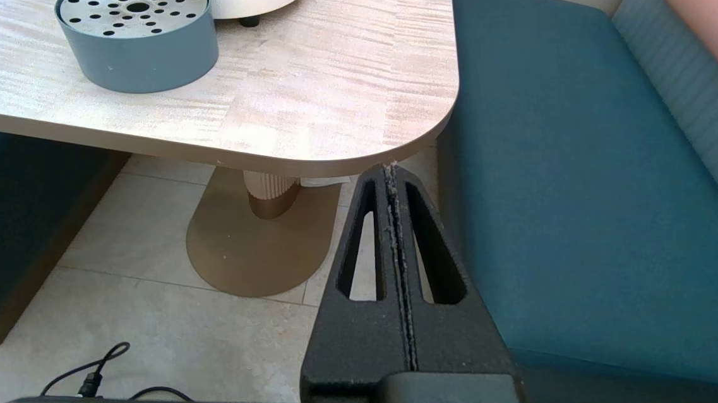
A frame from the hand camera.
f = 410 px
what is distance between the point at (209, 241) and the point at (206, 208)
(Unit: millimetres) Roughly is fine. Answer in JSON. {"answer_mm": 117}
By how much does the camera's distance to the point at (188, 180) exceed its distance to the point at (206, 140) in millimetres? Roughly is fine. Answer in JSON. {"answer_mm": 881}
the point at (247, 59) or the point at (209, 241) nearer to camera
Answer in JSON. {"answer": "point at (247, 59)"}
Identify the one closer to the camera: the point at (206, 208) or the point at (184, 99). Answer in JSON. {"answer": "point at (184, 99)"}
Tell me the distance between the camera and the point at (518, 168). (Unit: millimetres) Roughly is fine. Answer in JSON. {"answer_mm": 744}
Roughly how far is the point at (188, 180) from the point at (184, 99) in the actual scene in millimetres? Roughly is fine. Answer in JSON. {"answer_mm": 927}
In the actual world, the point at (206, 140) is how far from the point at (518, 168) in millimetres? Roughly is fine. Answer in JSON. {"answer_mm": 595}
